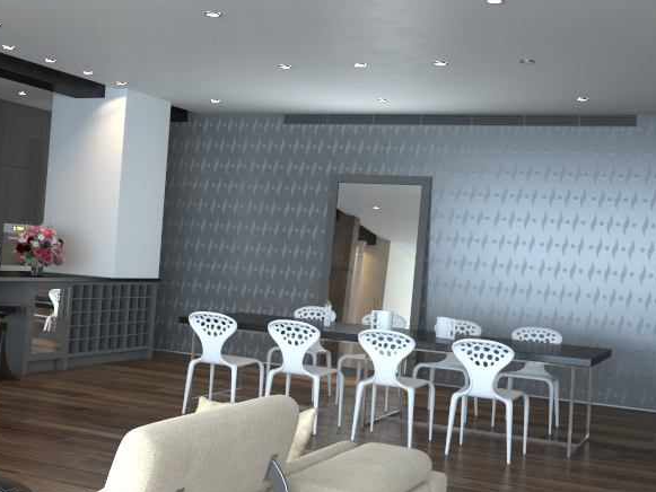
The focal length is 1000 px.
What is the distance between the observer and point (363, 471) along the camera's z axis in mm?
3070

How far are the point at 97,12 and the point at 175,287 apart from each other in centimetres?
574

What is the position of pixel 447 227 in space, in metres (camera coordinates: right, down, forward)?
(1.32, -0.21, 11.19)

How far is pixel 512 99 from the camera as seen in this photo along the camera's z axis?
10015 mm

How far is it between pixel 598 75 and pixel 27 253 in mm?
5721

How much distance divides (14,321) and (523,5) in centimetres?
573

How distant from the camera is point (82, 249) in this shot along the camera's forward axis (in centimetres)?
1082

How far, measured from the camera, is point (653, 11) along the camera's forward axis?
6.37 m

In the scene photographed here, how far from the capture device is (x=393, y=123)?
38.1ft

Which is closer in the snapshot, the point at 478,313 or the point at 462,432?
the point at 462,432

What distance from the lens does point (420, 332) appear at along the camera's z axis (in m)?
8.74

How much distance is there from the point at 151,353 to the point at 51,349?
1907mm

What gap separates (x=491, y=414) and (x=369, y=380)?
89.4 inches

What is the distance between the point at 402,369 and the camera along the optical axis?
893cm

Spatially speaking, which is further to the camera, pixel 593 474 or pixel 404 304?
pixel 404 304

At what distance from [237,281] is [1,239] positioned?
3026mm

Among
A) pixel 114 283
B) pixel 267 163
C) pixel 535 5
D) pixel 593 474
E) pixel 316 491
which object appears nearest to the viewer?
pixel 316 491

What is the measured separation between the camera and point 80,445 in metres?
6.46

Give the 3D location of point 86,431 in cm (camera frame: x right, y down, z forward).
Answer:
(-168, 129, 692)

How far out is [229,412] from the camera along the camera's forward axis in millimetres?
2473

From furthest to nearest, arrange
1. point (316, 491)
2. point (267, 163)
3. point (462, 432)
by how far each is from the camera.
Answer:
point (267, 163) > point (462, 432) > point (316, 491)

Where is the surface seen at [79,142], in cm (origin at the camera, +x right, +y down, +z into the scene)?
(-275, -114, 1089)

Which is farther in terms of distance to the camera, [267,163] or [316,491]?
[267,163]
